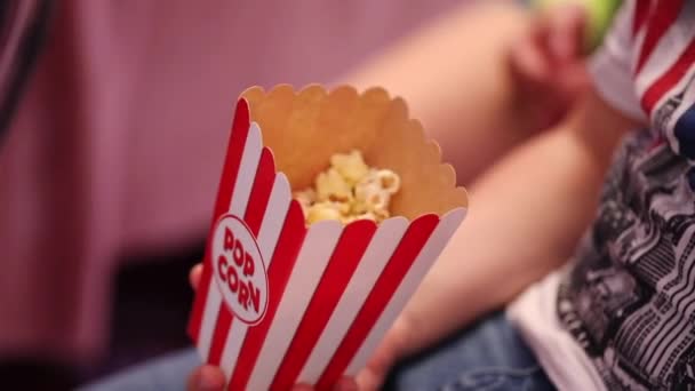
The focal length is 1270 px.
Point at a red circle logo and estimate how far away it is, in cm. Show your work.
Location: (239, 270)
Edges: (225, 215), (254, 324)
Apparent size = √((254 − 225)² + (324 − 215)²) = 113 px
True size ≈ 5.3 cm
Distance from the camera = focal length × true size / apparent size = 1270 × 5.3 / 113 = 59.6 cm
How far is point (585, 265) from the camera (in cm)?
67.5
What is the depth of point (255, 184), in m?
0.57
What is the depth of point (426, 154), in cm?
61.0
